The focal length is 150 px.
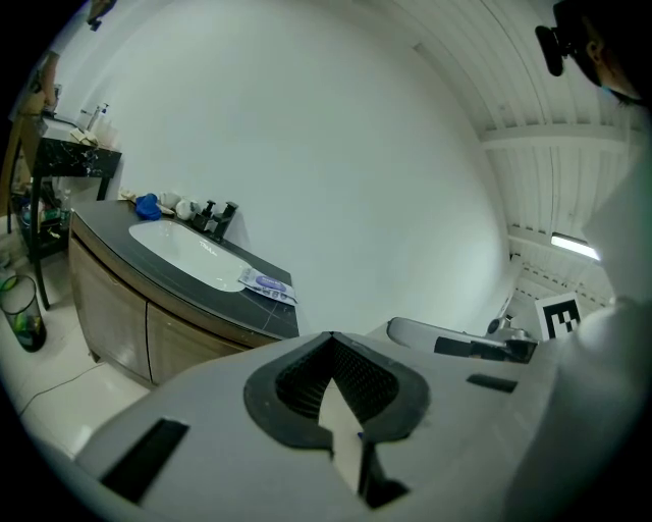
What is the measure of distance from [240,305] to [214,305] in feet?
0.236

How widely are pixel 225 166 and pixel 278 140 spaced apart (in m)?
0.272

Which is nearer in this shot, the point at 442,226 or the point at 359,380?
the point at 359,380

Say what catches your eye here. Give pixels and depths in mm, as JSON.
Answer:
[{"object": "pack", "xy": [267, 285], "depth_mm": 489}]

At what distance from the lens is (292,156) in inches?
24.99

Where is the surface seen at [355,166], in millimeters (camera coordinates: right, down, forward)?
(144, -488, 724)

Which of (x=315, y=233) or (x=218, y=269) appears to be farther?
(x=315, y=233)

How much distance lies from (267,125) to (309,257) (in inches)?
27.04

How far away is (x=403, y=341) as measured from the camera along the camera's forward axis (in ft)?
0.399

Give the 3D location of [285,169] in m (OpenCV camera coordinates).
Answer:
(-0.195, -0.424, 0.647)

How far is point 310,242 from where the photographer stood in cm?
78.7

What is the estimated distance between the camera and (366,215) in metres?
0.821

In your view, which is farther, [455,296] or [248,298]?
[455,296]

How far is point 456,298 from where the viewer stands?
4.253 ft

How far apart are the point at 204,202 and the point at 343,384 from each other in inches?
33.02

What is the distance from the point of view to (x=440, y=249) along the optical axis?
105.0 centimetres

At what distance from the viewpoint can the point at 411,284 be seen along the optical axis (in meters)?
1.079

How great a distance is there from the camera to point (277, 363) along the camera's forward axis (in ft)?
0.219
